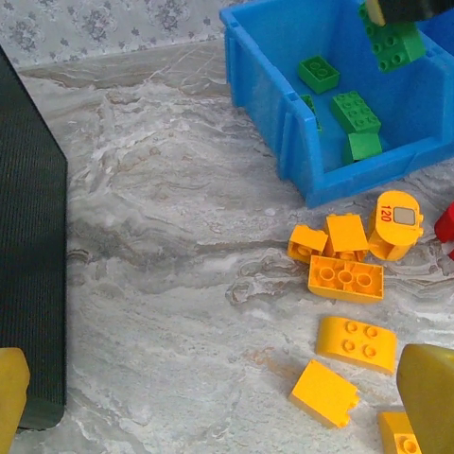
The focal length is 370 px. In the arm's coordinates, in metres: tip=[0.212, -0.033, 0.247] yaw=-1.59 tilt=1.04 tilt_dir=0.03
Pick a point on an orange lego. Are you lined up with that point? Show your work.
Orange lego: at (321, 392)
Going straight down, the gripper lands at: (235, 439)
Offset right in the image ~ 0.065 m
Offset up in the image ~ 0.028 m
Image right, in the arm's axes = (cos(yaw), sin(yaw)) = (cos(-1.59), sin(-1.59)) = (-0.019, -1.000)
Image up, in the arm's axes = (-sin(yaw), cos(yaw)) = (1.000, -0.019)
Move = offset right * image right + offset up * image up = 0.065 * (-0.019, -1.000) + 0.028 * (1.000, -0.019) = (0.027, -0.066) m
Target = tip + move = (0.212, -0.033) + (0.027, -0.066) = (0.239, -0.099) m
Length of the move = sqrt(0.027**2 + (-0.066)**2) = 0.071 m
Lined up (within 0.02 m)? 0.071 >= 0.02, so no
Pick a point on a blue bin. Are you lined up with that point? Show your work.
Blue bin: at (439, 104)
Going straight down, the gripper lands at: (235, 439)
Offset right in the image ~ 0.206 m
Offset up in the image ~ 0.267 m
Image right, in the arm's axes = (cos(yaw), sin(yaw)) = (cos(-1.59), sin(-1.59)) = (-0.019, -1.000)
Image up, in the arm's axes = (-sin(yaw), cos(yaw)) = (1.000, -0.019)
Move = offset right * image right + offset up * image up = 0.206 * (-0.019, -1.000) + 0.267 * (1.000, -0.019) = (0.263, -0.211) m
Target = tip + move = (0.212, -0.033) + (0.263, -0.211) = (0.475, -0.244) m
Length of the move = sqrt(0.263**2 + (-0.211)**2) = 0.337 m
Lined up (within 0.02 m)? 0.337 >= 0.02, so no
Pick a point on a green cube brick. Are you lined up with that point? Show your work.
Green cube brick: at (350, 109)
Going straight down, the gripper lands at: (235, 439)
Offset right in the image ~ 0.153 m
Offset up in the image ~ 0.342 m
Image right, in the arm's axes = (cos(yaw), sin(yaw)) = (cos(-1.59), sin(-1.59)) = (-0.019, -1.000)
Image up, in the arm's axes = (-sin(yaw), cos(yaw)) = (1.000, -0.019)
Move = offset right * image right + offset up * image up = 0.153 * (-0.019, -1.000) + 0.342 * (1.000, -0.019) = (0.339, -0.159) m
Target = tip + move = (0.212, -0.033) + (0.339, -0.159) = (0.551, -0.192) m
Length of the move = sqrt(0.339**2 + (-0.159)**2) = 0.374 m
Lined up (within 0.02 m)? 0.374 >= 0.02, so no
